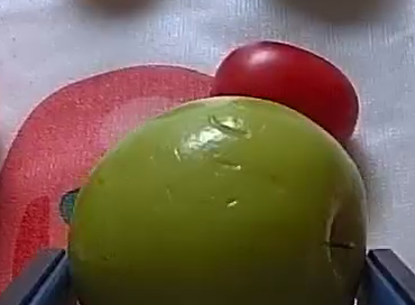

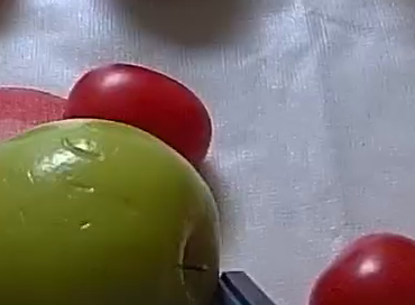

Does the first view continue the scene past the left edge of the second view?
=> yes
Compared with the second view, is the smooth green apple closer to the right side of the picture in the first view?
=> yes
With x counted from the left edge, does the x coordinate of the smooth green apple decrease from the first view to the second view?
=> yes
